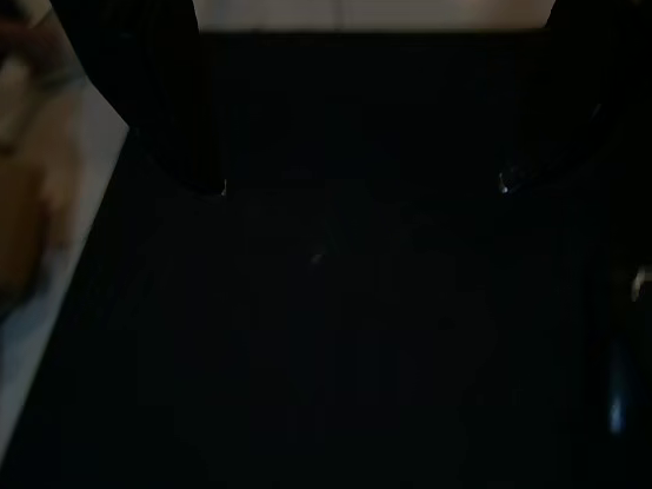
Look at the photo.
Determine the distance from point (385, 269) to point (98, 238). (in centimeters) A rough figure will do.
The distance is about 56 centimeters.
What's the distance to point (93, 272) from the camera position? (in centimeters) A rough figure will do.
Estimated at 86 centimeters.
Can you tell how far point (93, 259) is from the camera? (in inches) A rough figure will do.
Close to 34 inches.
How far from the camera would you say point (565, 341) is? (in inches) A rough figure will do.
Maybe 23 inches.
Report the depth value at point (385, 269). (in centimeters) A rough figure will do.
I'd say 68 centimeters.
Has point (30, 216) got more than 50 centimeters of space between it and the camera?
Yes.
